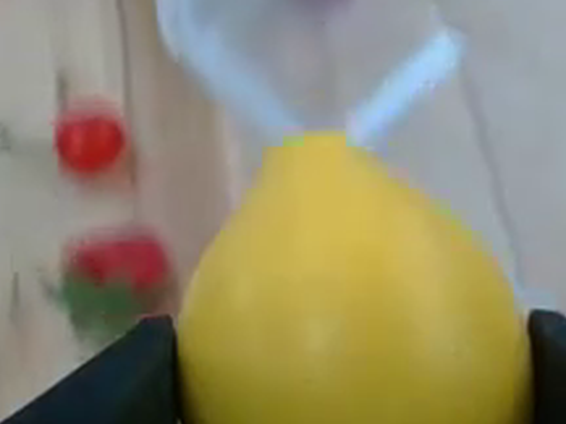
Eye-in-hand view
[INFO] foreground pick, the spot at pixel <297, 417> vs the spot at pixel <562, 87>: the spot at pixel <297, 417>
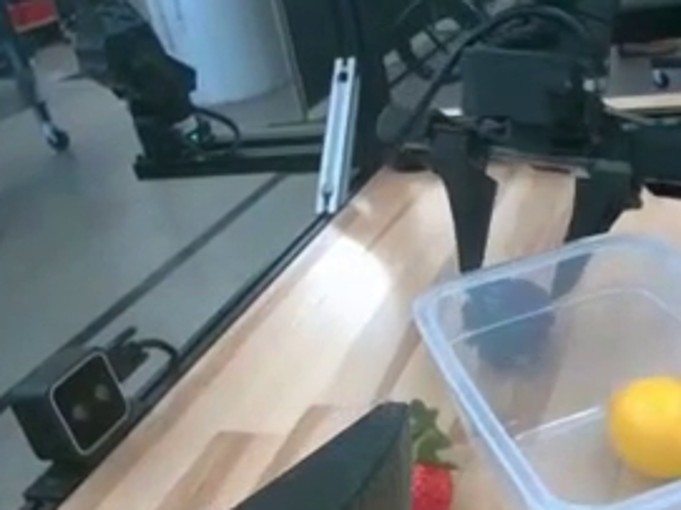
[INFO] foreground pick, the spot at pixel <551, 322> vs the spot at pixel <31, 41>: the spot at pixel <551, 322>
